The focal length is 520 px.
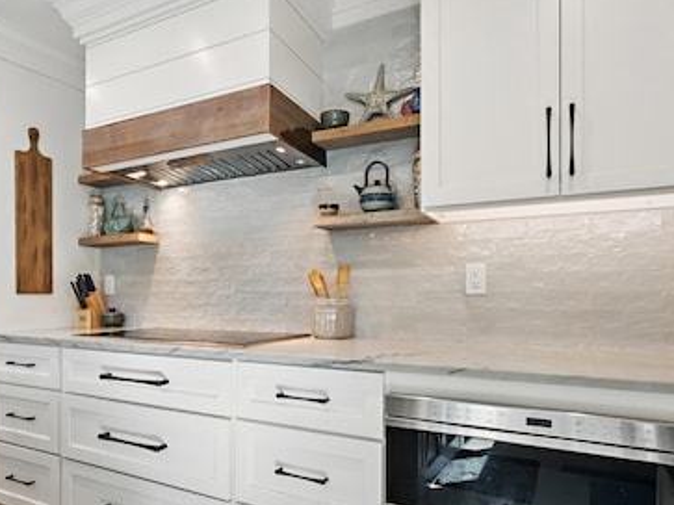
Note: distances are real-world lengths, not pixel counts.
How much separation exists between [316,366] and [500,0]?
1.28m

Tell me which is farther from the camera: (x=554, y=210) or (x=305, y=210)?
(x=305, y=210)

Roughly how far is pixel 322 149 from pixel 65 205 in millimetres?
1530

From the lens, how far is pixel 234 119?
80.1 inches

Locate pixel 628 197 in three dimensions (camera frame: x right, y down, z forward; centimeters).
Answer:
(86, -15, 162)

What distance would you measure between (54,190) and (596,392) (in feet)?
8.96

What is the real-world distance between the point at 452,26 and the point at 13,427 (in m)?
2.49

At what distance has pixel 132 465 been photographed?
188 centimetres

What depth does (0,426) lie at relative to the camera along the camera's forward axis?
2.30 meters

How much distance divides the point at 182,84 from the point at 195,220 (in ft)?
2.45

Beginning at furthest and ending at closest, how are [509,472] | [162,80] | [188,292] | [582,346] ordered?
1. [188,292]
2. [162,80]
3. [582,346]
4. [509,472]

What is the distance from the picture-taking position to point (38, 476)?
2.16 m

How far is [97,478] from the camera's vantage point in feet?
6.46

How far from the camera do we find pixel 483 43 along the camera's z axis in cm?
174

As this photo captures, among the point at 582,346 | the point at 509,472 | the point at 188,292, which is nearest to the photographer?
the point at 509,472

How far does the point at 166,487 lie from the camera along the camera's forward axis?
1.80 metres

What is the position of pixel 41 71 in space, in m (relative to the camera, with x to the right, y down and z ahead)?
(-1.60, -0.96, 2.76)

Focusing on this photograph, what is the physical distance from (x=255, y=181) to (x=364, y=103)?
0.65 meters

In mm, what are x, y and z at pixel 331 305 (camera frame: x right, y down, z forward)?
(-31, 229, 2159)

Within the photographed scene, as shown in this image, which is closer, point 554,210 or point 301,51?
point 554,210

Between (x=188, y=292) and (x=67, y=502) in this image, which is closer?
(x=67, y=502)

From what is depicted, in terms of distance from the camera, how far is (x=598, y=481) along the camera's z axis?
1245 mm

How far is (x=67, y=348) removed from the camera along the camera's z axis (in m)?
2.10
